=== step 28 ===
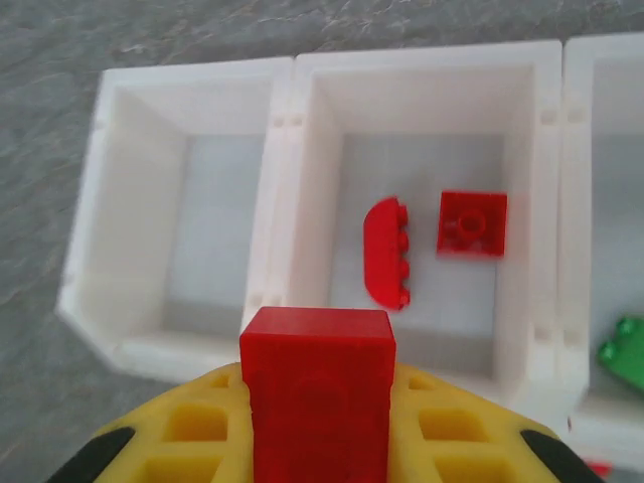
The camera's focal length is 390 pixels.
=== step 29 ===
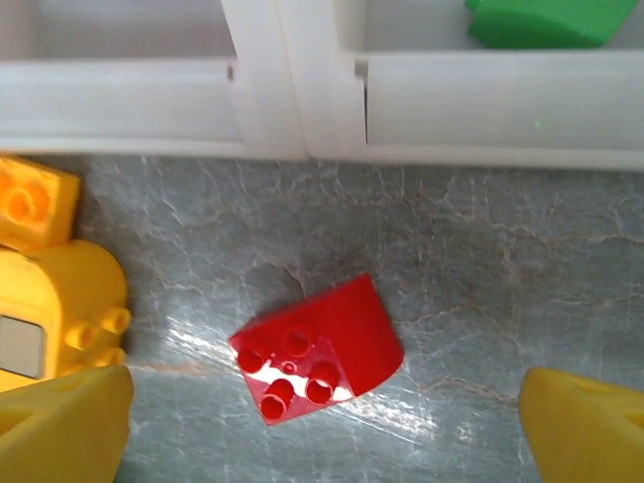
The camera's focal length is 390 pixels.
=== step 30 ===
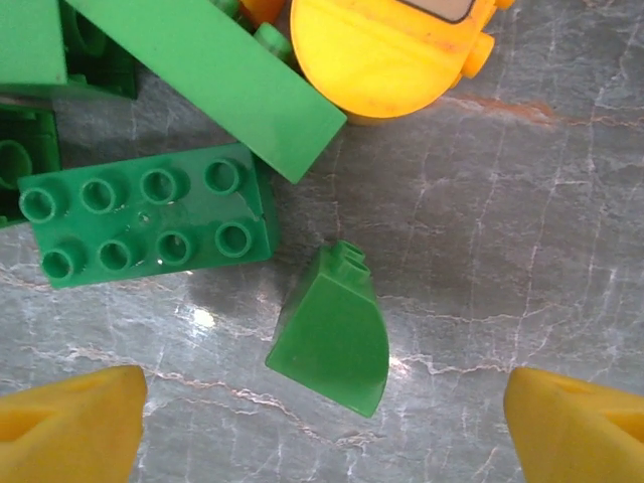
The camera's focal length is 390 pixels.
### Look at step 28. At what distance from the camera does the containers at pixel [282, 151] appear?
I'd say 191mm.

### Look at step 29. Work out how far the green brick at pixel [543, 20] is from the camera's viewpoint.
That's 97mm.

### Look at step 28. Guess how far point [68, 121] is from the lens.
That's 338mm.

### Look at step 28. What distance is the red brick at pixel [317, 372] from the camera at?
Looks like 71mm.

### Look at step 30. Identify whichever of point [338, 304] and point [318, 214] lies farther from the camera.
The more distant is point [318, 214].

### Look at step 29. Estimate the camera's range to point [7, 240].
142mm, roughly.

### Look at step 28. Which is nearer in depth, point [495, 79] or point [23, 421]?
point [495, 79]

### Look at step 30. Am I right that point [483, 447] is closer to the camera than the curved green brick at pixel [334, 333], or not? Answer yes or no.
No

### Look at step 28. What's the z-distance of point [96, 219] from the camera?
224mm, roughly.

